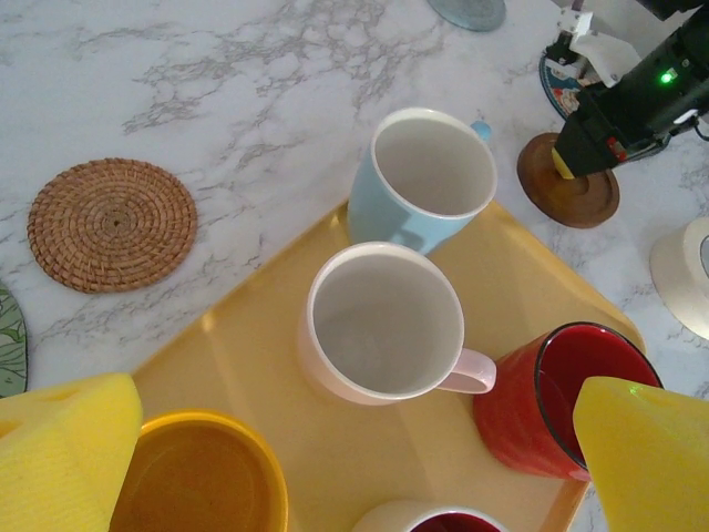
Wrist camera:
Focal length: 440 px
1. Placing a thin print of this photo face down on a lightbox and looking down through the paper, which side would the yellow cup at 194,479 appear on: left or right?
right
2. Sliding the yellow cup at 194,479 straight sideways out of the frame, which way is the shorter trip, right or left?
left
